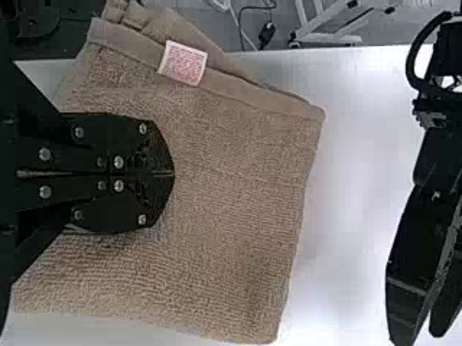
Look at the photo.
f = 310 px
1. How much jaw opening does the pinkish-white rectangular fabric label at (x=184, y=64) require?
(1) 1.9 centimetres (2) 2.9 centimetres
(2) 2.9 centimetres
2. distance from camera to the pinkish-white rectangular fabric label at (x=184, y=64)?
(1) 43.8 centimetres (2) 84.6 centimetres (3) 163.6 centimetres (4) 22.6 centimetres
(4) 22.6 centimetres
